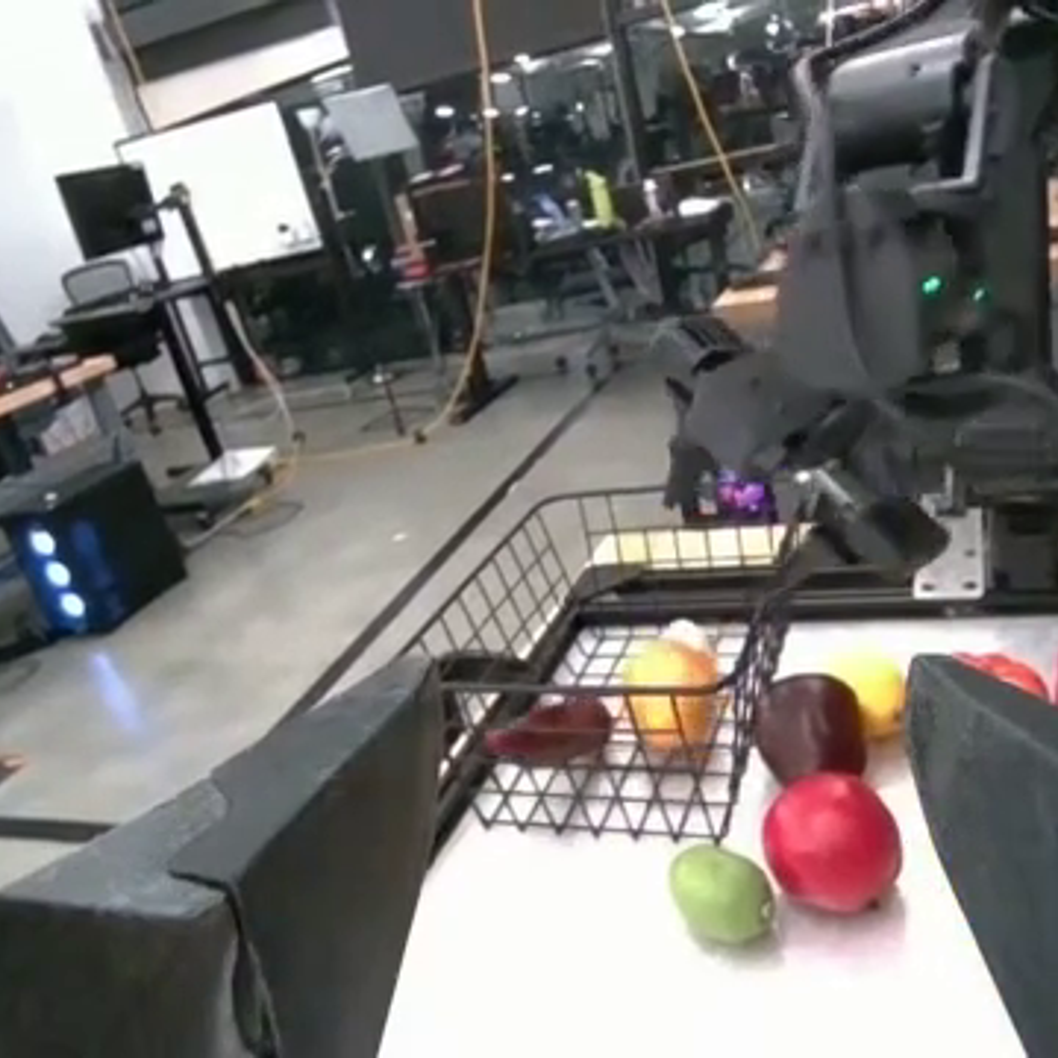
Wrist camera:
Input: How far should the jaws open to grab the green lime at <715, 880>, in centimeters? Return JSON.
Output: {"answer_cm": 4.9}
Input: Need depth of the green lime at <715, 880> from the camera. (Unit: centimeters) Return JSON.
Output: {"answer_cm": 47.5}
